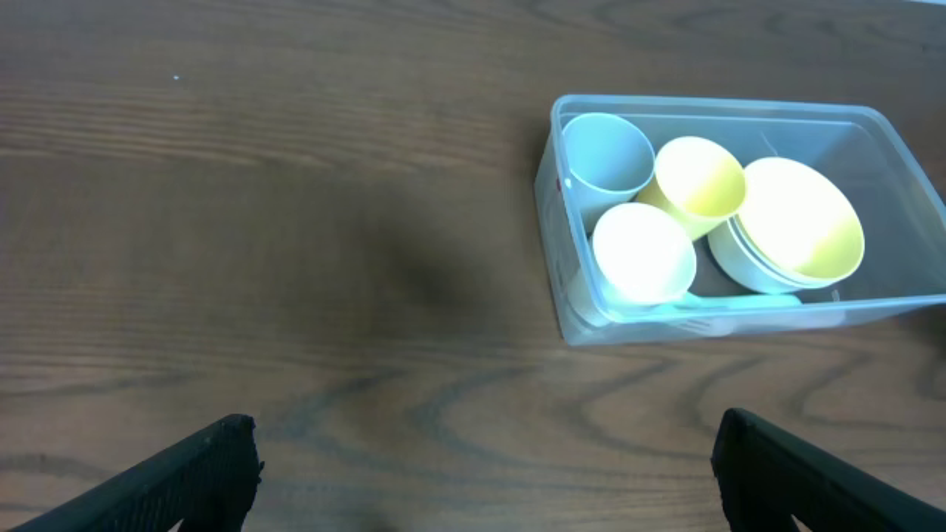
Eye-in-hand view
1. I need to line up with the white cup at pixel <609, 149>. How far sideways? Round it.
11 cm to the right to line up with the white cup at pixel <609, 149>.
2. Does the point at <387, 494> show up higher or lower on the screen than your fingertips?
In the shot, the point at <387, 494> appears lower than the fingertips.
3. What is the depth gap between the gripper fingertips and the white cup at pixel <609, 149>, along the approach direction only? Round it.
Estimated 32 cm.
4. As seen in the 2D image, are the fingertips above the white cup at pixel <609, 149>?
No.
